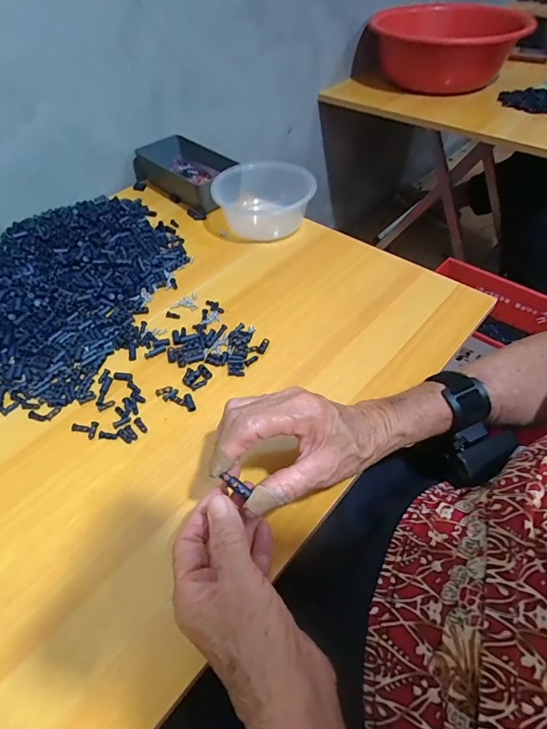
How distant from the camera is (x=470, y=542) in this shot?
269mm

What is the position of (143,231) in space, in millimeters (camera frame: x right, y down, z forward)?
(-192, -196, 601)

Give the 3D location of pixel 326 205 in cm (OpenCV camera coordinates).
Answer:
(16.0, -48.1, 123.2)

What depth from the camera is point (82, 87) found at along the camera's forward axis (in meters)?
0.587

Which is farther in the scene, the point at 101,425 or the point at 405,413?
the point at 101,425

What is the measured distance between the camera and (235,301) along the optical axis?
0.500 m

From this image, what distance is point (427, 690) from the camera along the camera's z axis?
23.2 centimetres

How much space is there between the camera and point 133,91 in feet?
2.110

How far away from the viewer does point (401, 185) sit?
1389 millimetres

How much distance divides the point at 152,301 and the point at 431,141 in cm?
109.1

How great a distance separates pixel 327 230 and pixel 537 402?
36.7 centimetres

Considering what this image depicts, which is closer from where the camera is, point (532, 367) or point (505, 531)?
point (505, 531)

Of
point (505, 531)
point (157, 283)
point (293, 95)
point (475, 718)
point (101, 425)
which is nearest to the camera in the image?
point (475, 718)

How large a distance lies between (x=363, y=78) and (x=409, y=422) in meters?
1.063

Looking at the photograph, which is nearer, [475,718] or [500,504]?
[475,718]

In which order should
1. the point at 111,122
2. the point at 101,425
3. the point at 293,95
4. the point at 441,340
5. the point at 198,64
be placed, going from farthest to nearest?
1. the point at 293,95
2. the point at 198,64
3. the point at 111,122
4. the point at 441,340
5. the point at 101,425

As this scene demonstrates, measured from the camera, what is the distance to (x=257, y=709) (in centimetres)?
19.5

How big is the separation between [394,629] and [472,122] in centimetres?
90.4

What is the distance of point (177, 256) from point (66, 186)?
23.0 centimetres

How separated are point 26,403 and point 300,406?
11.72 inches

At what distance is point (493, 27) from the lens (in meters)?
0.846

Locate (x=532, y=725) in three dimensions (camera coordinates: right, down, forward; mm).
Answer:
(118, 165, 186)

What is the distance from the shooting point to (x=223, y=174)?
23.50 inches
